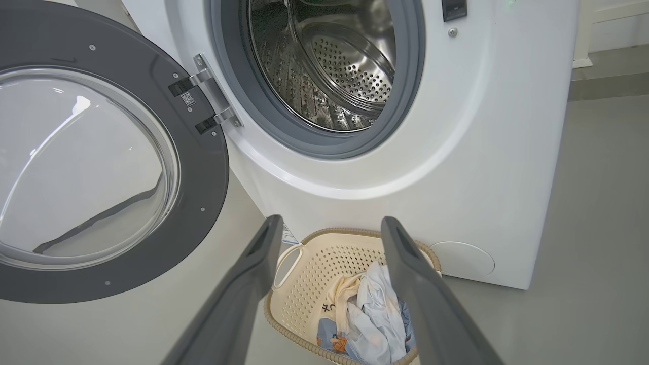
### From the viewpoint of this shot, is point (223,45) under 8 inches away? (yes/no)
no

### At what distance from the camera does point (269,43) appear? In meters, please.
0.555 meters

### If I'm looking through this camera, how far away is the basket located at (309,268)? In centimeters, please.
52.7 centimeters

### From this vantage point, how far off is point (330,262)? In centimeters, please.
55.4 centimeters

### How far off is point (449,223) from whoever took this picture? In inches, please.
15.0 inches

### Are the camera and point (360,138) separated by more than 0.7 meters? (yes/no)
no

